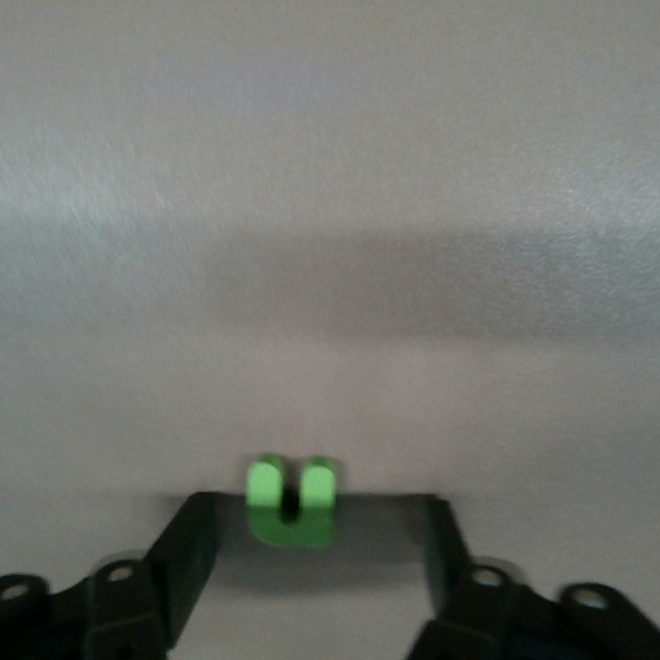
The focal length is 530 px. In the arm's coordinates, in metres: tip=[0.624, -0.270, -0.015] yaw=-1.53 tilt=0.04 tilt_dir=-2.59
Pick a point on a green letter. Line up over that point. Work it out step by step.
Green letter: at (292, 531)
Where the gripper would land: (318, 537)
Offset right in the image ≈ -0.007 m
Offset up in the image ≈ 0.012 m
Image right, in the arm's axes = (cos(yaw), sin(yaw)) = (cos(-1.53), sin(-1.53)) = (0.041, -0.999)
Image up, in the arm's axes = (-sin(yaw), cos(yaw)) = (0.999, 0.041)
Move = offset right * image right + offset up * image up = -0.007 * (0.041, -0.999) + 0.012 * (0.999, 0.041) = (0.012, 0.007) m
Goal = tip + move = (0.624, -0.270) + (0.012, 0.007) = (0.636, -0.263) m
Length of the move = sqrt(0.012^2 + 0.007^2) = 0.014 m
Lined up before the move (within 0.02 m)? 0.014 < 0.02, so yes
